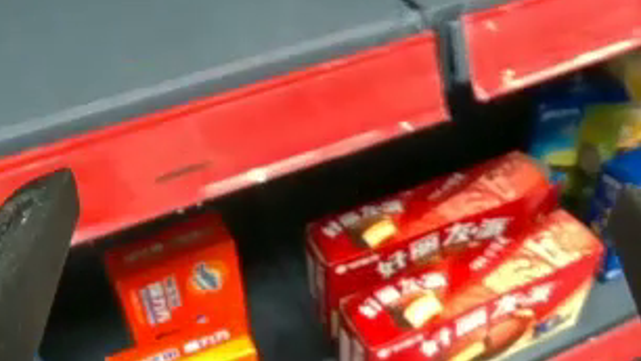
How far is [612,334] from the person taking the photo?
0.684m

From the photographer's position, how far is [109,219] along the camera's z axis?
281mm

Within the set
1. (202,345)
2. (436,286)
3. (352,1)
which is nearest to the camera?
(352,1)

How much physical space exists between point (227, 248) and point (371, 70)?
0.921 feet

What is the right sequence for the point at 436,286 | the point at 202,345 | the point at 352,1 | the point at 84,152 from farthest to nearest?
the point at 436,286, the point at 202,345, the point at 352,1, the point at 84,152

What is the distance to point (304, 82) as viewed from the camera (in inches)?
11.91

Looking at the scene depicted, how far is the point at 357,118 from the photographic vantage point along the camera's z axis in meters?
0.315

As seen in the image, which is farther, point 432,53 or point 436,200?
point 436,200

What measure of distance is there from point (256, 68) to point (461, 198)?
1.337 ft

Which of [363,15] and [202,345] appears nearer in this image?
[363,15]

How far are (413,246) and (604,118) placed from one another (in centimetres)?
27.1

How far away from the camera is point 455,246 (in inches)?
26.23

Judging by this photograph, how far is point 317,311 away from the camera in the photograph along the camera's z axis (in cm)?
68.5

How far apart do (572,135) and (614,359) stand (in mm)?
239

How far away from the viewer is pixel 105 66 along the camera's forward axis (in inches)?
11.78

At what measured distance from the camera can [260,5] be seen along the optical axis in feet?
1.100

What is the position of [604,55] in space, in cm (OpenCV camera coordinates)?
(14.1, -6.1, 35.9)

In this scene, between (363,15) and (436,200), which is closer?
(363,15)

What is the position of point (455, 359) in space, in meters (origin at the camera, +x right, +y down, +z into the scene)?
(0.119, 0.160, 0.613)

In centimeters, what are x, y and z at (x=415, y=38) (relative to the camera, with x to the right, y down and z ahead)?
(4.2, -6.3, 31.9)

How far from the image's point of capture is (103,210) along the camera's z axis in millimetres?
279

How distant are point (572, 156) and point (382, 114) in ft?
1.741

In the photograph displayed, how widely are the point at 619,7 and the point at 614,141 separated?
0.444 meters
